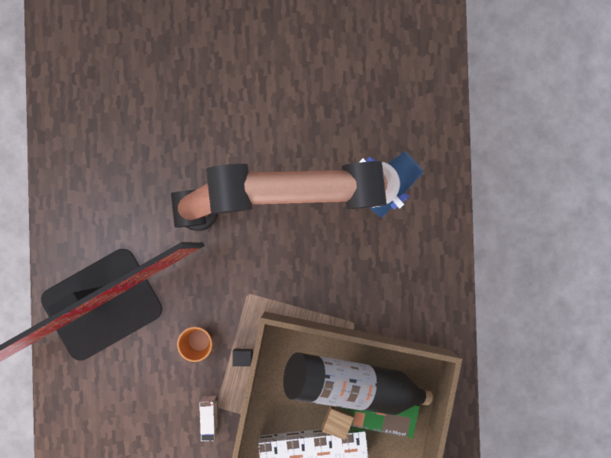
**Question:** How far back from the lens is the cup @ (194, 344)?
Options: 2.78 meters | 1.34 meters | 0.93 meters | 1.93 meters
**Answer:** 1.93 meters

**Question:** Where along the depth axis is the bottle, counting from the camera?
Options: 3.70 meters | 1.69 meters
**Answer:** 1.69 meters

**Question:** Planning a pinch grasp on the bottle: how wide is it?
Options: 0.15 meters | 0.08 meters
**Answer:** 0.08 meters

